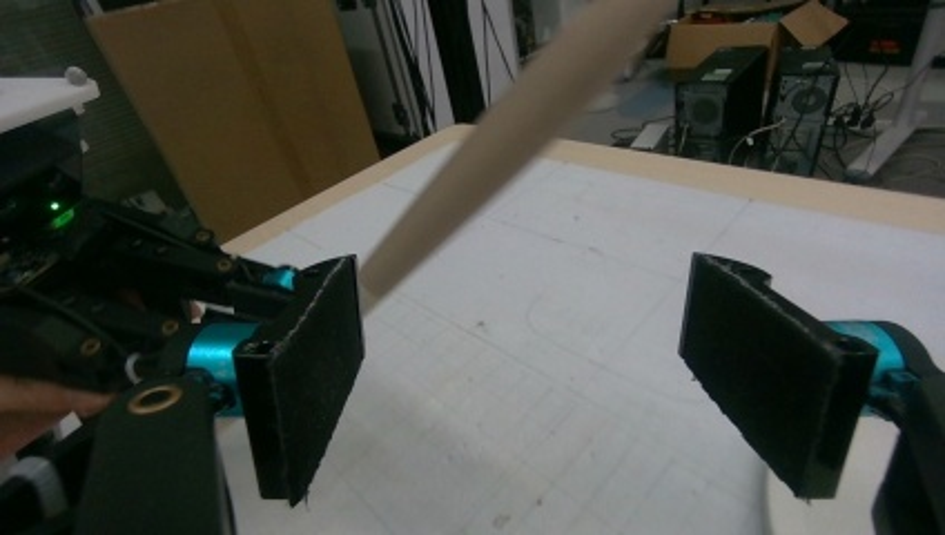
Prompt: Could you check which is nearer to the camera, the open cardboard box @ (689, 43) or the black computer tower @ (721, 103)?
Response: the black computer tower

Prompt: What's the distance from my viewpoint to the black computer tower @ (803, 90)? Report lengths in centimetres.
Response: approximately 147.9 cm

